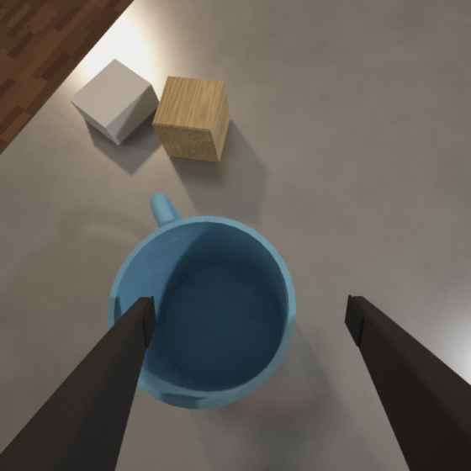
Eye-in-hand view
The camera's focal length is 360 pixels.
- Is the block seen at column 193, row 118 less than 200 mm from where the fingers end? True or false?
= true
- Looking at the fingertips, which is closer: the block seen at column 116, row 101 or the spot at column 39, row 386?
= spot at column 39, row 386
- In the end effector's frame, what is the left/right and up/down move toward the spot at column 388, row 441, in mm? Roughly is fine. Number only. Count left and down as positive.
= (-85, 106)
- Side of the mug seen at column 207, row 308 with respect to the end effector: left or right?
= left
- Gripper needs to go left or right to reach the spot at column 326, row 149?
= right
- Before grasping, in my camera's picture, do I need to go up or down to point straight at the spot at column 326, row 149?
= up
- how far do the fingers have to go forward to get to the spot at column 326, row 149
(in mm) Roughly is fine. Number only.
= 153
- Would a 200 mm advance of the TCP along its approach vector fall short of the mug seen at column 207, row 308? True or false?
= false
